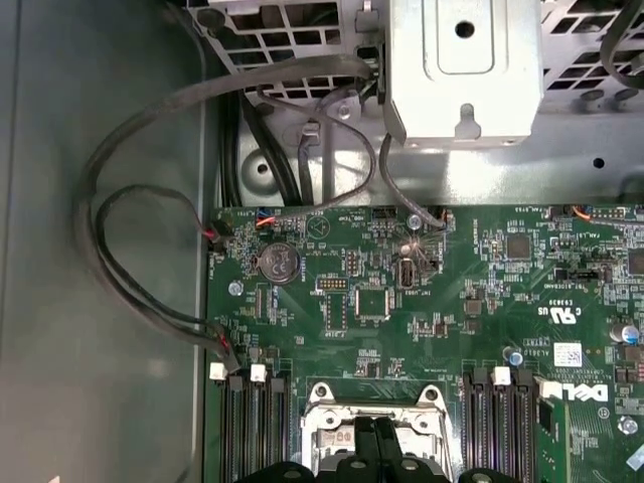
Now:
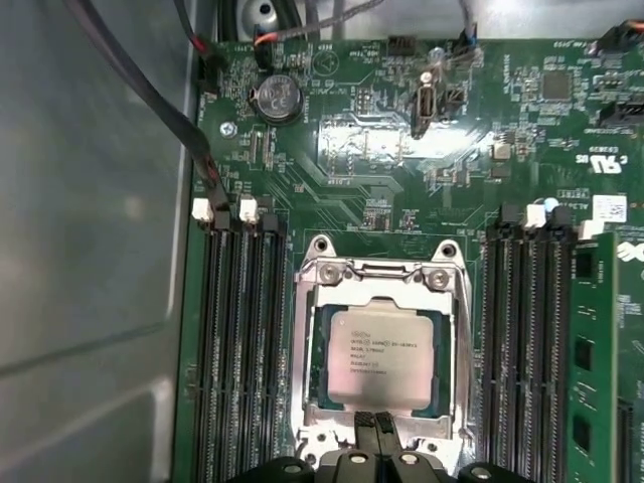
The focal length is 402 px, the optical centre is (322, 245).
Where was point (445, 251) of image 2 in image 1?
[428, 395]
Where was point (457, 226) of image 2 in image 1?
[438, 372]
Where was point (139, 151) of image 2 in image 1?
[164, 341]
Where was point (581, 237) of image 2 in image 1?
[541, 394]
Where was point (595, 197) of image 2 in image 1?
[555, 345]
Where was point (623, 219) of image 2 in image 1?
[579, 364]
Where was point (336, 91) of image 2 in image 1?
[328, 252]
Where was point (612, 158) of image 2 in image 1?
[568, 310]
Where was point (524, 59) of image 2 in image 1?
[490, 223]
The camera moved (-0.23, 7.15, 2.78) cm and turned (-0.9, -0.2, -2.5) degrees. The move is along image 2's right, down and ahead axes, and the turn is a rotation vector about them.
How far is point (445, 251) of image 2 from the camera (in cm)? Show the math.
Same point in image 1: (428, 395)
Lens distortion: small
With the camera's turn undone = (428, 395) rotated by (0.9, 0.2, 2.5) degrees = (422, 392)
Disparity in y = 392 - 251 = 141 px
Pixels from centre = 392 - 245 = 147 px
Depth = (focal length * move down - pixels from centre * move ahead) / disparity = (402 * 7.15 - 147 * 2.78) / 141 = (2874.3 - 408.66) / 141 = 2465.64 / 141 = 17.5 cm
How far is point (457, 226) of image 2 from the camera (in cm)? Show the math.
Same point in image 1: (438, 372)
Lens distortion: small
With the camera's turn undone = (438, 372) rotated by (0.9, 0.2, 2.5) degrees = (433, 370)
Disparity in y = 370 - 226 = 144 px
Pixels from centre = 370 - 245 = 125 px
Depth = (focal length * move down - pixels from centre * move ahead) / disparity = (402 * 7.15 - 125 * 2.78) / 144 = (2874.3 - 347.5) / 144 = 2526.8 / 144 = 17.5 cm
